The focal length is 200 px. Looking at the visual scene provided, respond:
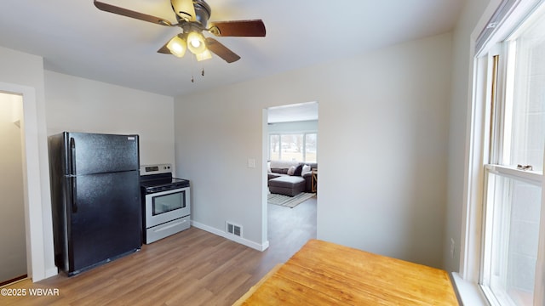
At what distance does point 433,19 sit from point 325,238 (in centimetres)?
216

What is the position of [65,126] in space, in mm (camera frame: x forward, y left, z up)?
(2705, 2754, 356)

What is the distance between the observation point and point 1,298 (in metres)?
1.89

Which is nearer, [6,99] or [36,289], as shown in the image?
[36,289]

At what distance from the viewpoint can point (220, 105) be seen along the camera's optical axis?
321 centimetres

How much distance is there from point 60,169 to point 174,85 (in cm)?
173

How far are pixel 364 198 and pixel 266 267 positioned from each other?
1.44 m

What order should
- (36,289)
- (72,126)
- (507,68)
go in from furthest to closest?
(72,126) → (36,289) → (507,68)

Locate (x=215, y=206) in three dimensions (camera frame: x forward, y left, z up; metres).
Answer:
(3.36, 0.93, -0.88)

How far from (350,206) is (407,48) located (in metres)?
1.56

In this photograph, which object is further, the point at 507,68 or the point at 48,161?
the point at 48,161

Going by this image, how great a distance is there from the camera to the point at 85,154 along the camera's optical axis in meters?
2.30

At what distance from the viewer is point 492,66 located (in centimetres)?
100

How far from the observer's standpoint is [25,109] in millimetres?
2047

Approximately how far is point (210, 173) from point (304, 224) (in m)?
1.93

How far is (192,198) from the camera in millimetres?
3680

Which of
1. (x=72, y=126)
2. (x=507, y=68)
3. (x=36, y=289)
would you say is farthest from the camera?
(x=72, y=126)

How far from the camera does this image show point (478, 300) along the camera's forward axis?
96 centimetres

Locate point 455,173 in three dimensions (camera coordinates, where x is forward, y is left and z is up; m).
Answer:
(1.43, -1.28, -0.15)

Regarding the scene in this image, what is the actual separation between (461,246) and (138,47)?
2895mm

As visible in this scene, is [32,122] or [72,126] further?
[72,126]

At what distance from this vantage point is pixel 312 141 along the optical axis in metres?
7.34

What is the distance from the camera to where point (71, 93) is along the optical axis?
2.73 meters
